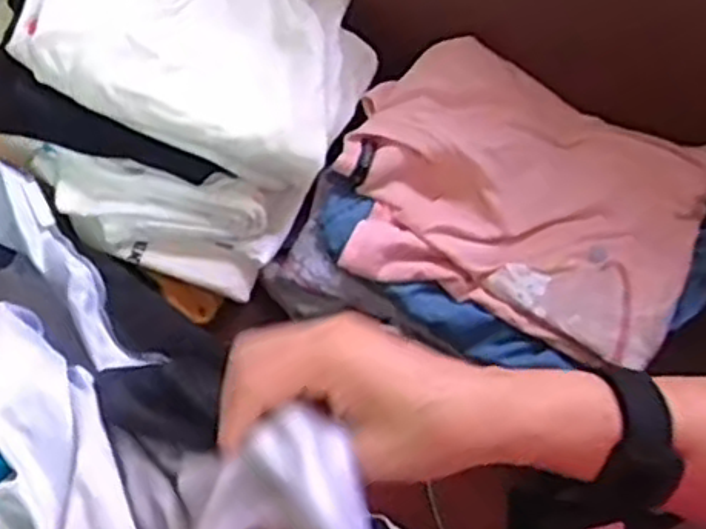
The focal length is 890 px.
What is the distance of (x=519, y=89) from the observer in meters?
0.626

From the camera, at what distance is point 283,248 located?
61.3 cm

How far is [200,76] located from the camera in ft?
1.849

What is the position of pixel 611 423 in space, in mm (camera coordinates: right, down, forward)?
(113, 70, 401)

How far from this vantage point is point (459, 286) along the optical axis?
588mm

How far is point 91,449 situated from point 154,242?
190 mm

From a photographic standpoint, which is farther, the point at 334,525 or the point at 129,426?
the point at 129,426

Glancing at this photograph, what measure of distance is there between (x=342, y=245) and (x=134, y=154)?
0.148 m

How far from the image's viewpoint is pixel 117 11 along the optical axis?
563 mm

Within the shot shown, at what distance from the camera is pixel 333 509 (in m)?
0.351

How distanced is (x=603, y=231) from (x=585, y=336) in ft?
0.248

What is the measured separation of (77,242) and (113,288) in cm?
4.2

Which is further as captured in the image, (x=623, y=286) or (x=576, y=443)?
(x=623, y=286)

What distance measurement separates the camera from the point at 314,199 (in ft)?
2.034

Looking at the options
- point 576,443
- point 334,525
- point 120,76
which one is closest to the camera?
point 334,525

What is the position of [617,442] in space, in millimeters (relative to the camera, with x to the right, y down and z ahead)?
(115, 78, 398)

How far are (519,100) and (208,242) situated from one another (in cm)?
23.5

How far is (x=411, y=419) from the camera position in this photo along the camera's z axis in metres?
0.379

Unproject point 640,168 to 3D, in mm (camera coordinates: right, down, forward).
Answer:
(193, -65, 611)

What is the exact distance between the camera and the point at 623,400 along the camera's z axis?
16.02 inches

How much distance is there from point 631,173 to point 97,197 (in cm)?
35.7

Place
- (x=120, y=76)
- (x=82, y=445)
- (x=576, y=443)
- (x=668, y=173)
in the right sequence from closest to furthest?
1. (x=576, y=443)
2. (x=82, y=445)
3. (x=120, y=76)
4. (x=668, y=173)

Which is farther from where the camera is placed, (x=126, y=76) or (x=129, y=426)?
(x=126, y=76)
